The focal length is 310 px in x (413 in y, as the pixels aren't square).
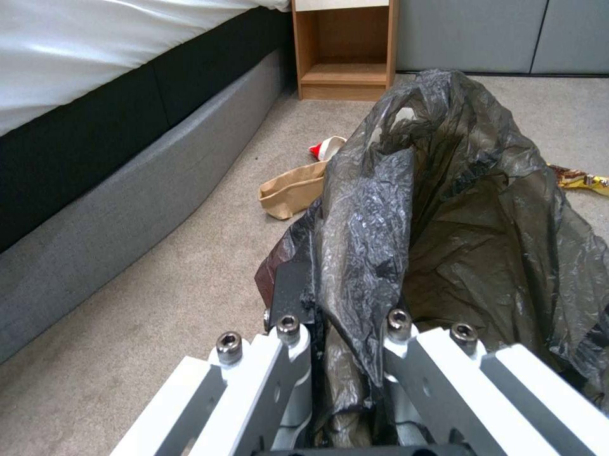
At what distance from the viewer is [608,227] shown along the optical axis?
0.67m

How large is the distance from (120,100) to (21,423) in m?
0.47

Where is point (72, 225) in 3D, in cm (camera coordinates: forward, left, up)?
(60.1, 45.1, 0.7)

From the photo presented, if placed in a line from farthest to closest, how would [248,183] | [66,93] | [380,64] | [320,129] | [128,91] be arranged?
[380,64] → [320,129] → [248,183] → [128,91] → [66,93]

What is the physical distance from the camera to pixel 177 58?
0.76m

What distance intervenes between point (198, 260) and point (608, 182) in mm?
961

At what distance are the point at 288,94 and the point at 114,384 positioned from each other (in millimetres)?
1030

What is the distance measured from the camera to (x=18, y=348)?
581 mm

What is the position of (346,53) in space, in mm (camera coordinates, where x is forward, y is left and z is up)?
(1372, -192, 591)

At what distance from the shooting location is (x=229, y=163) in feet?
3.13

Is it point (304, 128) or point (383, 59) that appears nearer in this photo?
point (304, 128)

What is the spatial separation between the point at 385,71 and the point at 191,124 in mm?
804

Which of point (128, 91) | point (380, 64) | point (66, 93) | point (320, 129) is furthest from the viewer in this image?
point (380, 64)

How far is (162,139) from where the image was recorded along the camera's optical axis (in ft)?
2.42

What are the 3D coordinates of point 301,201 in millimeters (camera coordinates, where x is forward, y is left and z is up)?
(803, 3, 57)

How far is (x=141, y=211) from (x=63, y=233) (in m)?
0.15

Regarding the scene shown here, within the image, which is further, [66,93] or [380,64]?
[380,64]

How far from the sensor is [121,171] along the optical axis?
0.66m

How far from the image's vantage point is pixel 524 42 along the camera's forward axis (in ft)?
3.87

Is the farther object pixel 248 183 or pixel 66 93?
pixel 248 183

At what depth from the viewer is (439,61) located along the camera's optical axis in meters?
1.32

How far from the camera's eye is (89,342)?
584 millimetres

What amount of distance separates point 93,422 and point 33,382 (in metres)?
0.15
